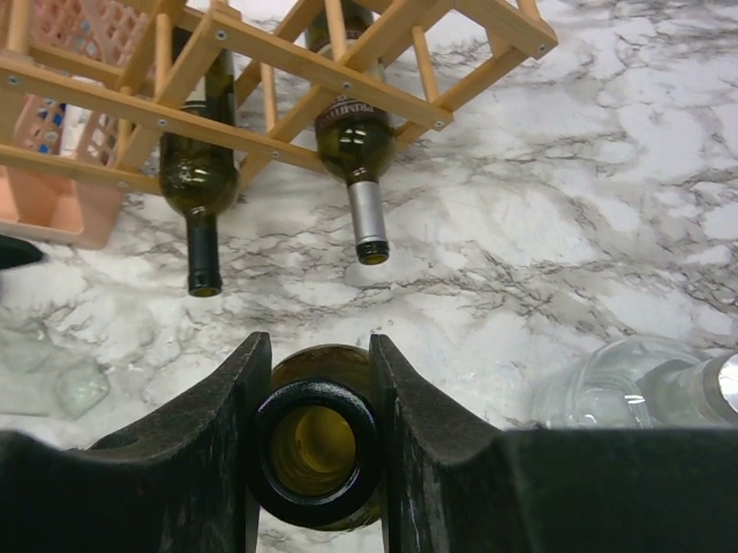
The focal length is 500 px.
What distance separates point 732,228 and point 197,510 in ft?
1.844

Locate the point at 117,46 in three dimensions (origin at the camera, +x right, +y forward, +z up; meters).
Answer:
(-0.267, 0.514, 0.244)

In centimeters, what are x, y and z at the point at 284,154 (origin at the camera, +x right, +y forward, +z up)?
(-7.9, 46.4, 11.3)

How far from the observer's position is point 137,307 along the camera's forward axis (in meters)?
0.515

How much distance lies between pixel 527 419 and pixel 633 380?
155mm

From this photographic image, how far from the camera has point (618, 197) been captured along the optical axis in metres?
0.510

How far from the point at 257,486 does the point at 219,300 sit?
425 mm

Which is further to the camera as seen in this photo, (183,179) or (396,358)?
(183,179)

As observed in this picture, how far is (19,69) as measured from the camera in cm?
32.8

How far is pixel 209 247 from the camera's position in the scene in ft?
1.423

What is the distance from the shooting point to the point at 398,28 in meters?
0.358

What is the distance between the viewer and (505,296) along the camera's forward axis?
485mm

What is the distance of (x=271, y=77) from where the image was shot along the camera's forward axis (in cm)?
48.5

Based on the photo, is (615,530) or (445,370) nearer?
(615,530)

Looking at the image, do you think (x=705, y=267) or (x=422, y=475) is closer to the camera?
(x=422, y=475)

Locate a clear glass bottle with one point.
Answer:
(656,398)

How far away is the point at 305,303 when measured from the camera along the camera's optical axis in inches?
19.69

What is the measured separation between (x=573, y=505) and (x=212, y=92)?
500mm
